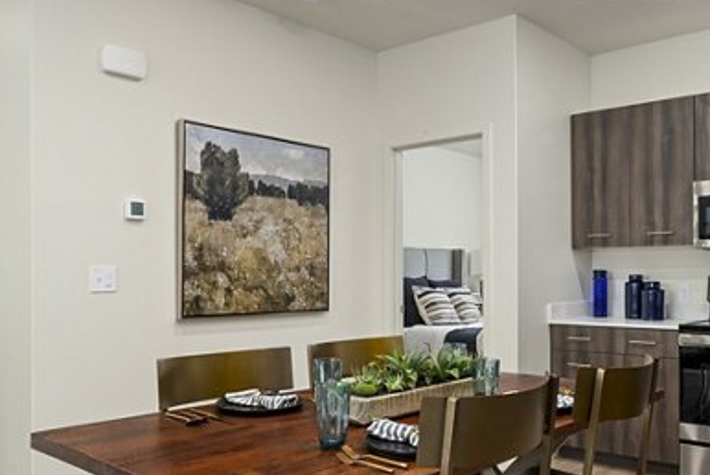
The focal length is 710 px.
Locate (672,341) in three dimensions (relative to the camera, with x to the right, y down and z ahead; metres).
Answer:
(1.75, 0.57, 3.74)

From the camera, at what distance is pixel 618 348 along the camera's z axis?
3.94 metres

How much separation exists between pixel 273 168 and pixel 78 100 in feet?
3.55

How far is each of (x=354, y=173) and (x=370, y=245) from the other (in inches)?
18.8

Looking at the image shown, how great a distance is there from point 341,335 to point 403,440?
2841 millimetres

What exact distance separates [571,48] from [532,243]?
138 centimetres

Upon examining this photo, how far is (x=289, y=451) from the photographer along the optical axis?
65.9 inches

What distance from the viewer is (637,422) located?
3.84 metres

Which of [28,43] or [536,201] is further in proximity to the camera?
[536,201]

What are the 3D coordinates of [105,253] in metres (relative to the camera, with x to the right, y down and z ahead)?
(-1.15, 0.08, 3.43)

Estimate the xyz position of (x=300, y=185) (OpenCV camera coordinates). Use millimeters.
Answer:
(-310, -303, 4226)

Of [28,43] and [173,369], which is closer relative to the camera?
[173,369]

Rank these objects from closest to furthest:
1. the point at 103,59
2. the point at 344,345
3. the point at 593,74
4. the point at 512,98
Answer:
the point at 344,345, the point at 103,59, the point at 512,98, the point at 593,74

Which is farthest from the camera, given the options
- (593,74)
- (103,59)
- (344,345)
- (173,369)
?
(593,74)

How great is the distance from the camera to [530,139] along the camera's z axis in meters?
4.14

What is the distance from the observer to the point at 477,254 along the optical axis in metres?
8.25

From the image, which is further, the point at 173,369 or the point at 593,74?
the point at 593,74

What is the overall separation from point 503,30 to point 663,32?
1062 mm

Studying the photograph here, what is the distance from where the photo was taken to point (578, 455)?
13.7 feet

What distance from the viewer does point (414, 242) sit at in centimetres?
744

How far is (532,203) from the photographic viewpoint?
13.6ft

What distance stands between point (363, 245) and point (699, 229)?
6.73 ft

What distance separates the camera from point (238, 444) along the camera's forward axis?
176 centimetres
